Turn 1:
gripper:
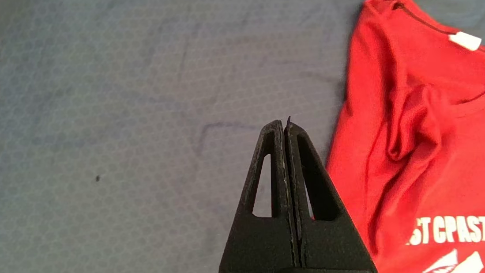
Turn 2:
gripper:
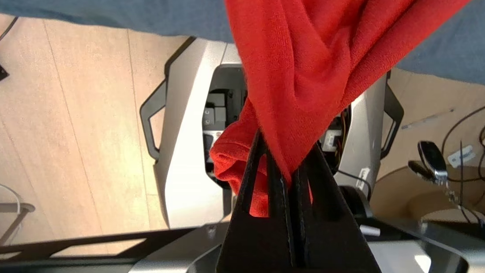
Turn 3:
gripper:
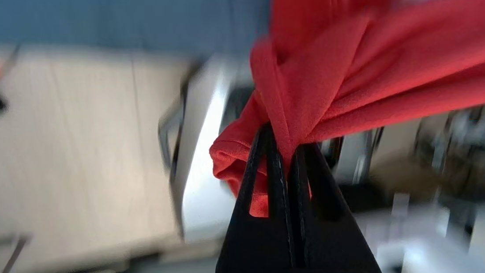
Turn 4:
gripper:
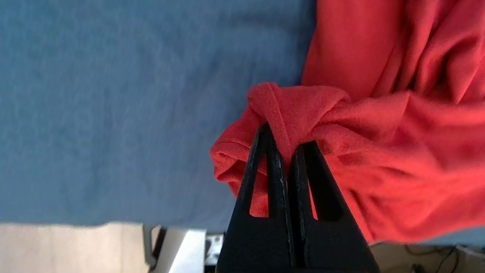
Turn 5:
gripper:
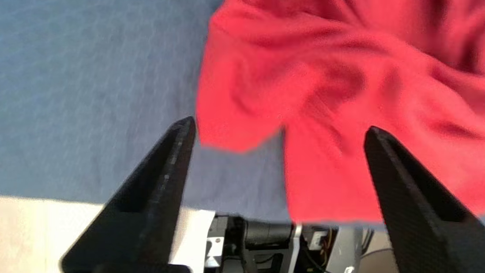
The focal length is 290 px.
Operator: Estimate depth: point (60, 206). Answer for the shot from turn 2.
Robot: 113.3 cm
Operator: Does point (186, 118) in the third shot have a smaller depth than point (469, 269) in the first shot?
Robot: nope
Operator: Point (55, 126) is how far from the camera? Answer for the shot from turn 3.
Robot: 87.6 cm
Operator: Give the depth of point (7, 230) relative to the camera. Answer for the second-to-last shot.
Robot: 86.3 cm
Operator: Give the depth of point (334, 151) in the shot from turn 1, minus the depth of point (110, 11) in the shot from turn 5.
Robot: 11.7 cm
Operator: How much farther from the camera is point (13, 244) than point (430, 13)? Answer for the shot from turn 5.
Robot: 70.1 cm
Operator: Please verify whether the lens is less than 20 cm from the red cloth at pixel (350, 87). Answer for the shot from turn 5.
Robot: yep
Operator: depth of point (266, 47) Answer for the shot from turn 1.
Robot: 25.5 cm
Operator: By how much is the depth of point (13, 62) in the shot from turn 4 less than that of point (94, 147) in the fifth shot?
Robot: 3.9 cm
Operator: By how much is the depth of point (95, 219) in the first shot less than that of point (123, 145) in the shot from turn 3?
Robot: 72.3 cm
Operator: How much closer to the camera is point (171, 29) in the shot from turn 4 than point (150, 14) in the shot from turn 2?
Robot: 6.7 cm
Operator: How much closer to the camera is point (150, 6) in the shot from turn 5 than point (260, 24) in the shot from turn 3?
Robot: 9.6 cm
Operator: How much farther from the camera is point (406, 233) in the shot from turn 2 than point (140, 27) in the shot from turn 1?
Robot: 4.8 cm
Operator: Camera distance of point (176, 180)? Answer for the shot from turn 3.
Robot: 74.7 cm
